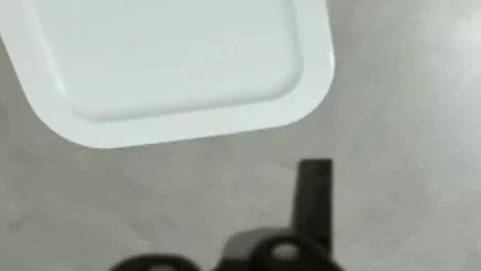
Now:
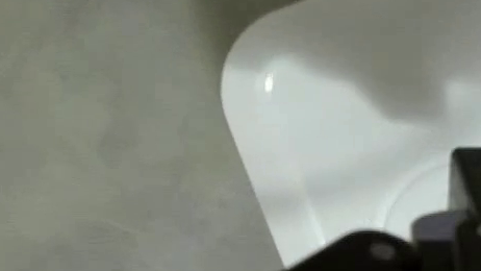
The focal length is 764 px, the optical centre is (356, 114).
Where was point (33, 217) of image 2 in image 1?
out of view
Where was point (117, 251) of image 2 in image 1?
out of view
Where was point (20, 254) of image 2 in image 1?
out of view
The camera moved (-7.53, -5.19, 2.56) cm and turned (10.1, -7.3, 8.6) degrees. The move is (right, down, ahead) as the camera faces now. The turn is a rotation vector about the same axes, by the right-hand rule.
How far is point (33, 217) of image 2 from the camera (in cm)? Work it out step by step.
Same point in image 1: out of view, so can't triangulate
Estimated depth ≈ 41.9 cm
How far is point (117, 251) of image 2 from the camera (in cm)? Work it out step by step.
Same point in image 1: out of view, so can't triangulate
Estimated depth ≈ 42.0 cm
